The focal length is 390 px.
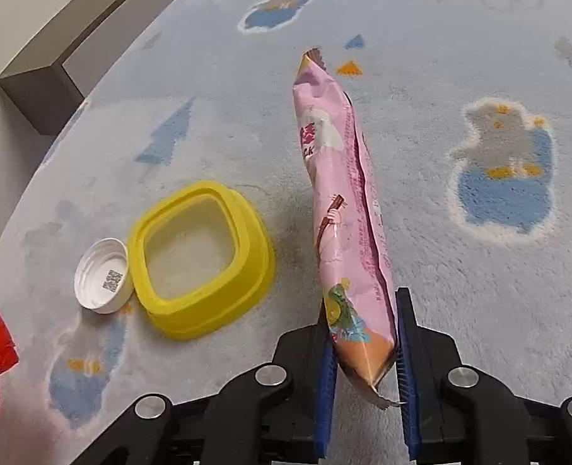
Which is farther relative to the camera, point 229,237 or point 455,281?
point 229,237

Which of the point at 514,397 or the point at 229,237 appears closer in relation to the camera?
the point at 514,397

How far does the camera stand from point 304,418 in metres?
0.07

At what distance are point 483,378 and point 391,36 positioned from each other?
232mm

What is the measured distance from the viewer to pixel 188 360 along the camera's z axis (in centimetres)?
16.4

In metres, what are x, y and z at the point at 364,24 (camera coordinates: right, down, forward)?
(0.051, -0.150, 0.247)

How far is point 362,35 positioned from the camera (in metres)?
0.24

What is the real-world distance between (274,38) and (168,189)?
0.465 feet

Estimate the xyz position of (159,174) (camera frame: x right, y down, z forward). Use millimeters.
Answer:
(-78, -34, 226)

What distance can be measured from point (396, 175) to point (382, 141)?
0.076 ft

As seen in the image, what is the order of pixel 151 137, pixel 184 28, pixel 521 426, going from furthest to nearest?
pixel 184 28, pixel 151 137, pixel 521 426

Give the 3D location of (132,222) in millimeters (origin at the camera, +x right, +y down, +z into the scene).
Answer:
(-91, -5, 214)

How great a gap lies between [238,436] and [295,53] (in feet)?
0.80

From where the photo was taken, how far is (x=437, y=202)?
165mm

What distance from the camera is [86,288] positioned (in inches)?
7.65

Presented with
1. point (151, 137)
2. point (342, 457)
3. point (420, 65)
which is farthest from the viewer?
point (151, 137)

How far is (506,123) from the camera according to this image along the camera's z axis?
17.4 cm

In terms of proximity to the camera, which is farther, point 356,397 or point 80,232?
point 80,232

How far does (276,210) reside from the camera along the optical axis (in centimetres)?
18.8

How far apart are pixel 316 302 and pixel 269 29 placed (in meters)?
0.22

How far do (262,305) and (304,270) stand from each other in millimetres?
24

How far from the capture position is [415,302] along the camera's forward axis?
0.484ft

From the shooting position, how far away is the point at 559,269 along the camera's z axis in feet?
0.43
